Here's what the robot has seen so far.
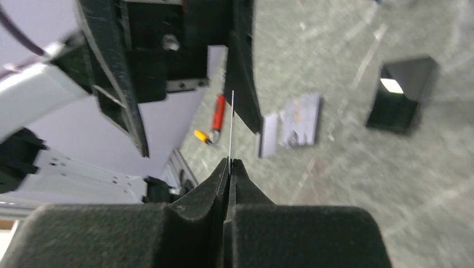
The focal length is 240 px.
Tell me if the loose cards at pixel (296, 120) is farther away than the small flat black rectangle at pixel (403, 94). Yes.
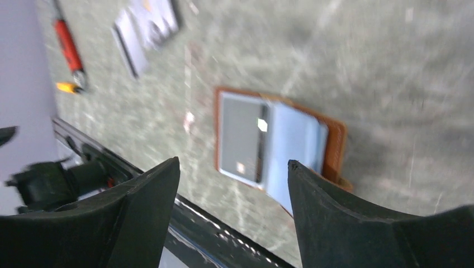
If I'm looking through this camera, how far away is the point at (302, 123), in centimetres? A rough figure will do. 19
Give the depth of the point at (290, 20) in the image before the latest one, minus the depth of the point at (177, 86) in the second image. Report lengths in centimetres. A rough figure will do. 22
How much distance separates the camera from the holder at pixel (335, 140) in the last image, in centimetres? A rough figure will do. 17
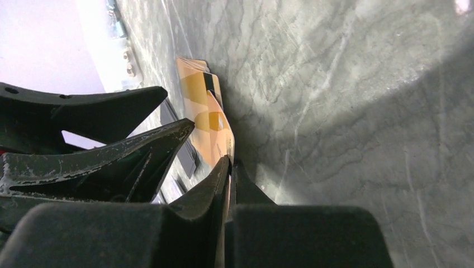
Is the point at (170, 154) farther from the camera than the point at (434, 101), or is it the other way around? point at (170, 154)
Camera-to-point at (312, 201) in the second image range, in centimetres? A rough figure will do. 9
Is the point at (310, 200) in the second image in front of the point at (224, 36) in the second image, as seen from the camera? Yes.
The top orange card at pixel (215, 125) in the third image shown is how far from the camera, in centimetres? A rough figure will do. 17
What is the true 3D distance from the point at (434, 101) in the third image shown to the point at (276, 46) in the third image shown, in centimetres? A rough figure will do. 6
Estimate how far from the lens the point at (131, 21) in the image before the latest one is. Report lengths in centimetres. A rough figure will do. 34
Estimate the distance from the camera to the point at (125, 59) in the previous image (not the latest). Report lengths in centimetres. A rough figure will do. 37
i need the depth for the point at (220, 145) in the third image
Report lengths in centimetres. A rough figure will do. 17
